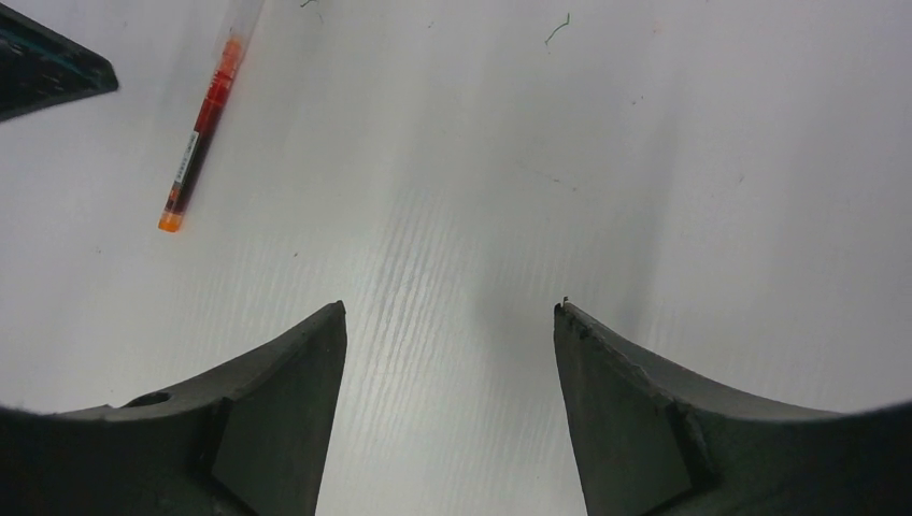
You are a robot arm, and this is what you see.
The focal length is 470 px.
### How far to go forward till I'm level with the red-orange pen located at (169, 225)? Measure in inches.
Around 3.8 inches forward.

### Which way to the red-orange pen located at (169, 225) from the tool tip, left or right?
Looks like left.

